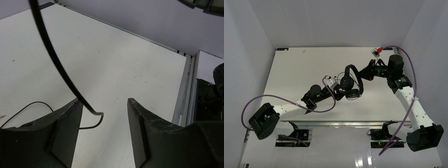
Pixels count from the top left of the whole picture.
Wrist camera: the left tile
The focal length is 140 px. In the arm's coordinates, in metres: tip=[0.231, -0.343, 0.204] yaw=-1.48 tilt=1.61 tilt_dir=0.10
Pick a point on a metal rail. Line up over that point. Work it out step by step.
Metal rail: pixel (185, 94)
Spot straight below the gripper: (93, 151)
Gap right in the image: about 0.280 m
Gap up in the image: about 0.184 m
Image right, in the arm's axes = (cos(yaw), sin(yaw)) = (cos(-1.48), sin(-1.48)) = (0.091, -0.996)
Image up, in the arm's axes = (-sin(yaw), cos(yaw)) = (0.996, 0.091)
Move = gap right * image right + gap up * image up = 0.280 * (0.091, -0.996) + 0.184 * (0.996, 0.091) = (0.209, -0.262) m
Goal = tip + move = (0.231, -0.343) + (0.209, -0.262) = (0.440, -0.605) m
Distance to move = sqrt(0.209^2 + (-0.262)^2) = 0.335 m
Already lined up (within 0.02 m)? 0.335 >= 0.02, so no
